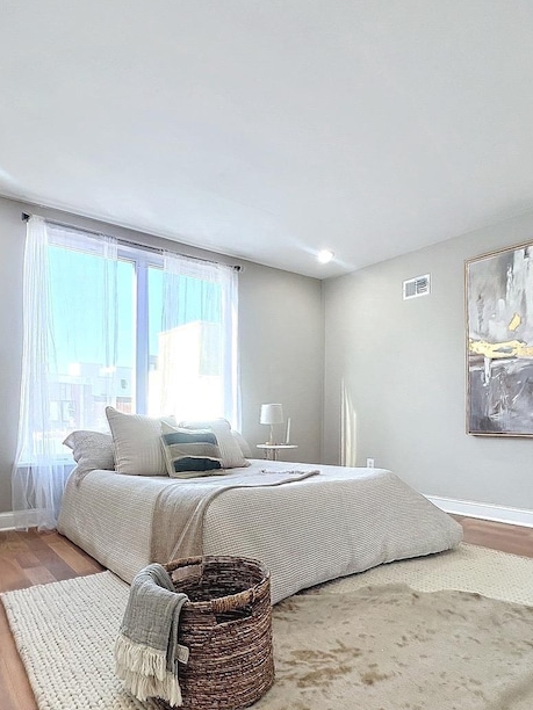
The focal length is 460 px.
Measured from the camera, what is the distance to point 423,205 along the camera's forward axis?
3.78 m

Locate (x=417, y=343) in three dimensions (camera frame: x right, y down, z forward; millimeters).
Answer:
(1494, -88, 4558)

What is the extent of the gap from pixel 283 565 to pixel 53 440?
2332mm

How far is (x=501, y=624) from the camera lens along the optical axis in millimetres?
1715

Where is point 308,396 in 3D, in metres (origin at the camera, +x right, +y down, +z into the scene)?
(0.49, 0.51, 5.37)

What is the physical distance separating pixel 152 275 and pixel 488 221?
3.00 metres

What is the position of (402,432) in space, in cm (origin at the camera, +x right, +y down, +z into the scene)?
(138, 80, 460)

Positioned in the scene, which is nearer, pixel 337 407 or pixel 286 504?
pixel 286 504

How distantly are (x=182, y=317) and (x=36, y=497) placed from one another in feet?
6.48

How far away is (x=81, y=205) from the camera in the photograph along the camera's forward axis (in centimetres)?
377

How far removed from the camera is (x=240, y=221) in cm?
400

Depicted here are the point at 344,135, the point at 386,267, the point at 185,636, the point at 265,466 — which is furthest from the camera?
the point at 386,267

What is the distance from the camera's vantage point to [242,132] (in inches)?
110

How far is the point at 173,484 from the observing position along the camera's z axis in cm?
243

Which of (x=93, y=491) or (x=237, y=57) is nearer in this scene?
(x=237, y=57)

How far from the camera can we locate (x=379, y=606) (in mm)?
1879

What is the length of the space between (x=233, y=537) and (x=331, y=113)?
7.49 feet

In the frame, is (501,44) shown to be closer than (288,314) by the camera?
Yes

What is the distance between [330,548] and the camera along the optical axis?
2.15 meters

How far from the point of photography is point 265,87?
2.44 meters

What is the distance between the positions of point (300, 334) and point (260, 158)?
2574 mm

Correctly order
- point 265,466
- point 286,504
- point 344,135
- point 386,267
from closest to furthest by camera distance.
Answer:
point 286,504 < point 344,135 < point 265,466 < point 386,267

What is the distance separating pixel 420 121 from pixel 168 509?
252 centimetres
